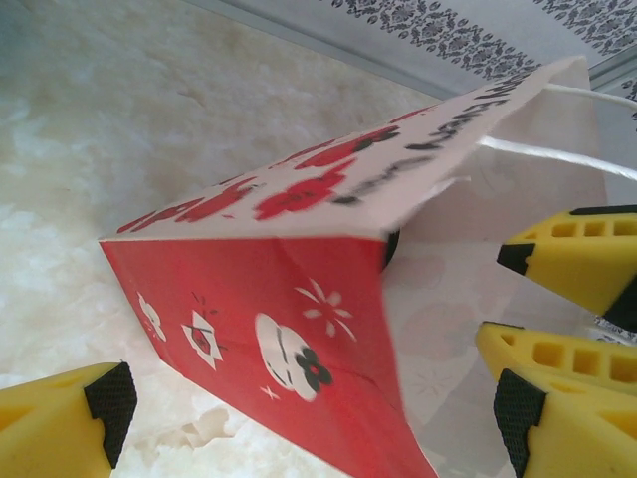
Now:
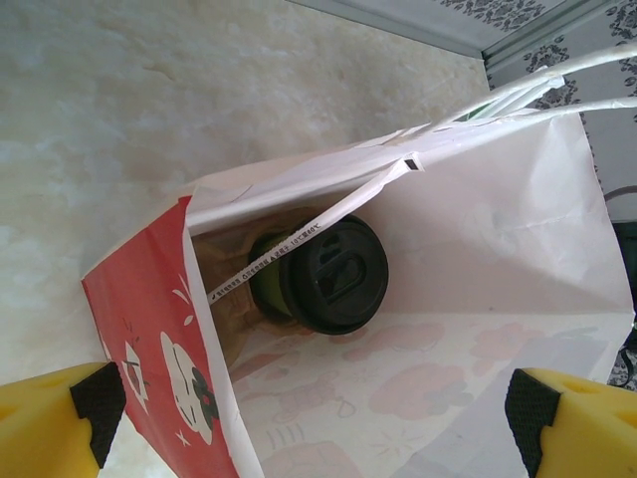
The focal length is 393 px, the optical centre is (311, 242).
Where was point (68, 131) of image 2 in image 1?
[102, 138]
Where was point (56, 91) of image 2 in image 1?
[98, 103]
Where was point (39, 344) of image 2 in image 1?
[40, 325]
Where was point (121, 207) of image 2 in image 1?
[139, 210]
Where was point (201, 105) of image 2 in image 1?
[226, 130]
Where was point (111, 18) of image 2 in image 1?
[157, 49]
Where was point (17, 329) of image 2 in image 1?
[23, 308]
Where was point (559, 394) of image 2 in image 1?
on the gripper
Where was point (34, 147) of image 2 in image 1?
[70, 148]
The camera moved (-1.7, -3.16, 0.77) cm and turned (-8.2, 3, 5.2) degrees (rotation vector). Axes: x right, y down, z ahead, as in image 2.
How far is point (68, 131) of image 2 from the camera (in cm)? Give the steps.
In image 1: (102, 138)
Lens distortion: small
Corrected for the turn = (102, 138) rotated by (8.2, -3, -5.2) degrees = (52, 93)
Shift in y = 93 - 131 = -38 px
Pixels from centre = 93 - 242 = -149 px
Depth = (focal length · move down - pixels from centre · move ahead) / shift = (393 · (-3.16) - (-149) · 0.77) / (-38) = (-1241.88 - (-114.73)) / (-38) = -1127.15 / (-38) = 29.7 cm
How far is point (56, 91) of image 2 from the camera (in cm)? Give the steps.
In image 1: (98, 103)
Lens distortion: small
Corrected for the turn = (98, 103) rotated by (8.2, -3, -5.2) degrees = (40, 54)
Shift in y = 54 - 91 = -37 px
Pixels from centre = 54 - 242 = -188 px
Depth = (focal length · move down - pixels from centre · move ahead) / shift = (393 · (-3.16) - (-188) · 0.77) / (-37) = (-1241.88 - (-144.76)) / (-37) = -1097.12 / (-37) = 29.7 cm
